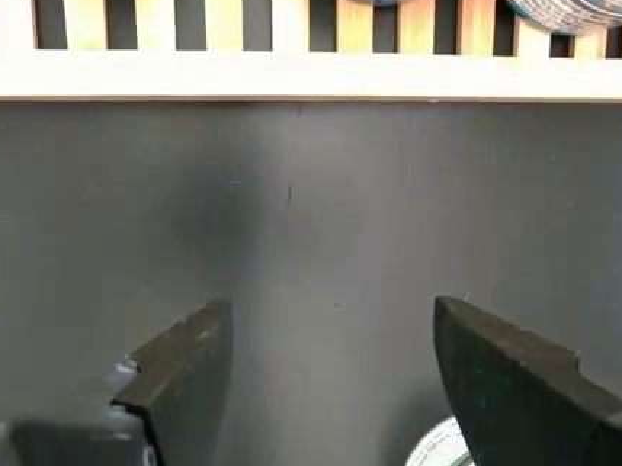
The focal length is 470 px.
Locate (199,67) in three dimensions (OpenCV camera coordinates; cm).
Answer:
(-4.6, -6.8, 19.0)

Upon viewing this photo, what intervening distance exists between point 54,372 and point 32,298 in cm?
3.7

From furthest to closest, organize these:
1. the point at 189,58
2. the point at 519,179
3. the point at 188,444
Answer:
the point at 519,179 → the point at 189,58 → the point at 188,444

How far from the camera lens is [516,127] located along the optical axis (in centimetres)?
23.3

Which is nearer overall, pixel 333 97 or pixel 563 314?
pixel 333 97

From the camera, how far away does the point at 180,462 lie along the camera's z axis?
0.07 metres

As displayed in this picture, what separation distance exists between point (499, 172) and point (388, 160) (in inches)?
2.24

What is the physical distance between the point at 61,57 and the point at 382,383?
209 millimetres

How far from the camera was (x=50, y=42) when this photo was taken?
0.633 ft

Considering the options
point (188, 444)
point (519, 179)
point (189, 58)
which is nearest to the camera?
point (188, 444)

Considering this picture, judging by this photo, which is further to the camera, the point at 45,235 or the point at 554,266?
the point at 554,266

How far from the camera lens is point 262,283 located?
8.78 inches

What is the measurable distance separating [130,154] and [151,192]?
0.02 m

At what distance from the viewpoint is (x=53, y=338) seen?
0.21 m

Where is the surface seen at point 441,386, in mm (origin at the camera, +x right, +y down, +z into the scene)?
(68, 81, 245)

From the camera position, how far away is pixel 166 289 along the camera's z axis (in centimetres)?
21.6

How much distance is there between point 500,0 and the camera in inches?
8.74

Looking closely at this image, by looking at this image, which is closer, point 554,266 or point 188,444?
point 188,444

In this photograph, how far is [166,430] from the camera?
61mm

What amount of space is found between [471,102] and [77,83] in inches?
6.95

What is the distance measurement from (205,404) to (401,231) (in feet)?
0.55

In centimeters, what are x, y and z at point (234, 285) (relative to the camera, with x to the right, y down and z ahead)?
(-3.7, 2.5, 22.1)

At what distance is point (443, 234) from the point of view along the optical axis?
0.23m
